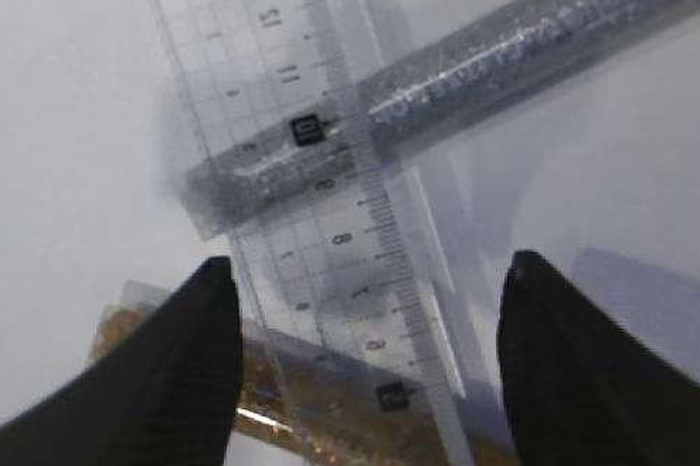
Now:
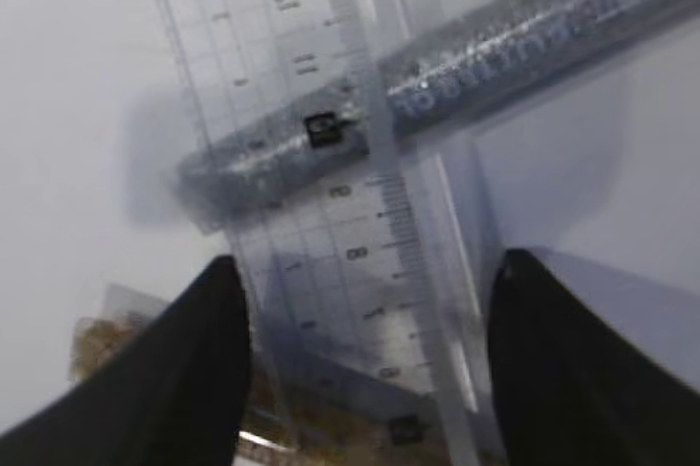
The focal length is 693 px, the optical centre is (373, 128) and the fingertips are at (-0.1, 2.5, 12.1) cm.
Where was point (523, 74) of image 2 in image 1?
[488, 88]
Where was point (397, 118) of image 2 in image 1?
[374, 123]
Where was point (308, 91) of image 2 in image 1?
[293, 99]
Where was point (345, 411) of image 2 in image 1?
[337, 382]
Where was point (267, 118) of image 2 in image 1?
[258, 124]
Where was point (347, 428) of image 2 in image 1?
[340, 398]
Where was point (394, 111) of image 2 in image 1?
[372, 118]
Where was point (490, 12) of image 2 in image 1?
[457, 35]
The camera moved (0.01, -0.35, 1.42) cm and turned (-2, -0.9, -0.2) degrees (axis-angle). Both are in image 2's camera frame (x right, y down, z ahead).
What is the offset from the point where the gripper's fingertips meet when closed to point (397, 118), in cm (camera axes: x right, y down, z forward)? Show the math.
In image 1: (374, 123)
Lens distortion: small
With the camera's turn undone = (374, 123) rotated by (2, 0.9, 0.2) degrees = (385, 99)
Parallax in y = 99 - 118 = -19 px
Pixels from centre = 99 - 128 = -29 px
Depth = (focal length · move down - pixels from centre · move ahead) / parallax = (693 · (-0.35) - (-29) · 1.42) / (-19) = (-242.55 - (-41.18)) / (-19) = -201.37 / (-19) = 10.6 cm
Right of the camera = (x - centre x) · depth / focal length = (397 - 373) · 10.6 / 693 = 0.4 cm
Down from the camera = (y - centre y) · depth / focal length = (118 - 128) · 10.6 / 693 = -0.2 cm
From the fingertips = (right, down, depth) - fingertips = (0.4, -0.2, 10.6) - (-0.1, 2.5, 12.1) = (0.5, -2.7, -1.5) cm
Would the fingertips close on that exact spot? no
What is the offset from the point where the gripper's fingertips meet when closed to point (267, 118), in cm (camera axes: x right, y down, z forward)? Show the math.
In image 1: (258, 124)
Lens distortion: small, but there's too little parallax to triangulate reliably
Estimated depth ≈ 11.0 cm
Right of the camera = (x - centre x) · depth / focal length = (267 - 373) · 11.0 / 693 = -1.7 cm
Down from the camera = (y - centre y) · depth / focal length = (118 - 128) · 11.0 / 693 = -0.2 cm
From the fingertips = (right, down, depth) - fingertips = (-1.7, -0.2, 11.0) - (-0.1, 2.5, 12.1) = (-1.6, -2.7, -1.1) cm
Would the fingertips close on that exact spot? no
